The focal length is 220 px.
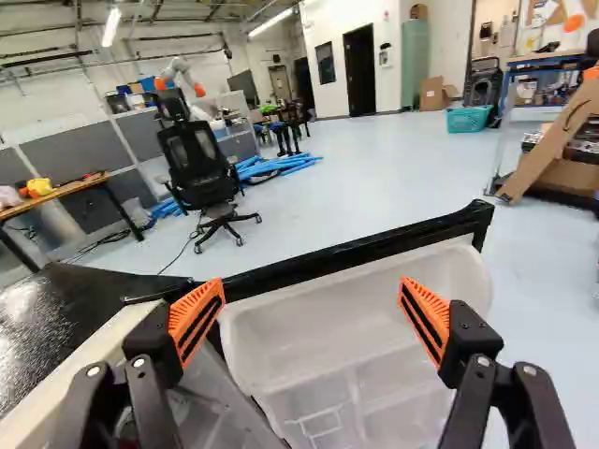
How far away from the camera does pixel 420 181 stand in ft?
7.549

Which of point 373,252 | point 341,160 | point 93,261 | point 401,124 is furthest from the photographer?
point 401,124

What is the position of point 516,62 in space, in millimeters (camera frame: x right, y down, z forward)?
(2815, -2326, 2929)

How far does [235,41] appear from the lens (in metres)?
6.853

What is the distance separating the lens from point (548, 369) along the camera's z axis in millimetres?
785

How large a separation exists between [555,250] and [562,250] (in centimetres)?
3.2

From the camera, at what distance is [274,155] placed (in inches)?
160.89

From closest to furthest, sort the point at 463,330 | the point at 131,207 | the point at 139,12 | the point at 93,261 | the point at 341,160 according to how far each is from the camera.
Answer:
the point at 463,330
the point at 93,261
the point at 131,207
the point at 341,160
the point at 139,12

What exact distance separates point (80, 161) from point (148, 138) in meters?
0.692

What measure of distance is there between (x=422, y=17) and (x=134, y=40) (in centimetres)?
724.4

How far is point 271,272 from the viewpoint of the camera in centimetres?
28.5

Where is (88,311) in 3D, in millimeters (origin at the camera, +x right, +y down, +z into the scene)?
(-296, 106, 294)

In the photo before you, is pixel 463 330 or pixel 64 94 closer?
pixel 463 330

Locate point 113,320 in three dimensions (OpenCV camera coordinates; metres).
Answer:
(-0.240, 0.107, 0.270)

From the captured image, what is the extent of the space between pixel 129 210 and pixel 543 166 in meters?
3.682

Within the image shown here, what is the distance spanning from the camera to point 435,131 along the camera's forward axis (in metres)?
3.791

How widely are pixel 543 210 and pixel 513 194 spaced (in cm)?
21.3

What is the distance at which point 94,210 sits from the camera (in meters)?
2.372

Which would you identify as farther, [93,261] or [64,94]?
[64,94]

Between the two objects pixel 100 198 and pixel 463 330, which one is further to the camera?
pixel 100 198

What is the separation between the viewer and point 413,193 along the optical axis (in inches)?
83.09

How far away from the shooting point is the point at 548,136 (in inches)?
54.38

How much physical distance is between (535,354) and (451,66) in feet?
22.439
